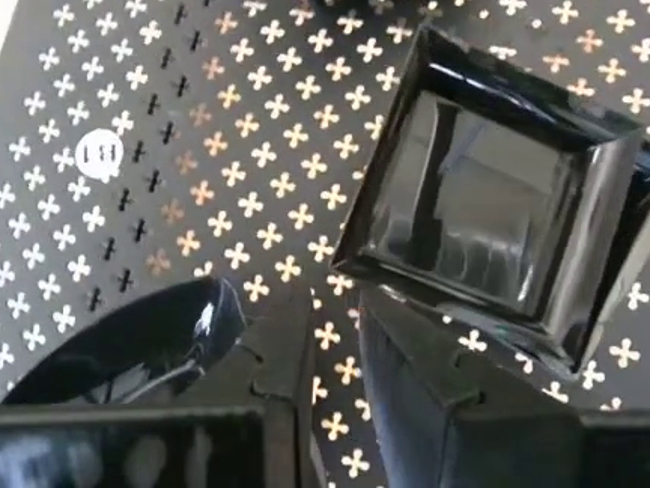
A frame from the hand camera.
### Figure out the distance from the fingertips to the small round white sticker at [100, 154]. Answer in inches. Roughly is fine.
4 in

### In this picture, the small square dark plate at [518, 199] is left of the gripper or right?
Right

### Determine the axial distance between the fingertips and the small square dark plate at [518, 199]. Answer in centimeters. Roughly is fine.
3 cm

